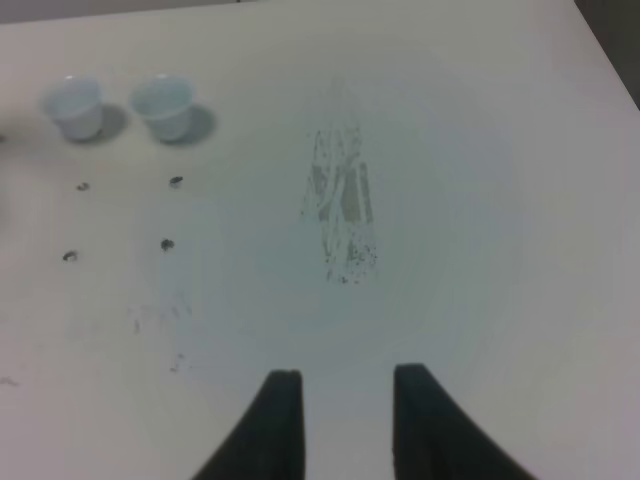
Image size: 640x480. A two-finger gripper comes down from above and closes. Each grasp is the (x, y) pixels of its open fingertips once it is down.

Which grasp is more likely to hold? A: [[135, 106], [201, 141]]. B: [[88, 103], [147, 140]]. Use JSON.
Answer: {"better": "A", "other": "finger_hits_object"}

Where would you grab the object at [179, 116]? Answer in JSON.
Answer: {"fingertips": [[125, 133], [212, 111]]}

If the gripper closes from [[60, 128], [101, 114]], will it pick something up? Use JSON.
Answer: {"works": false, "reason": "too_narrow"}

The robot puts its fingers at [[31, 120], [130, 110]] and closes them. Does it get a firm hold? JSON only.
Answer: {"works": true}

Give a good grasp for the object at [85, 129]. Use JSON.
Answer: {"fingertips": [[37, 136], [122, 107]]}

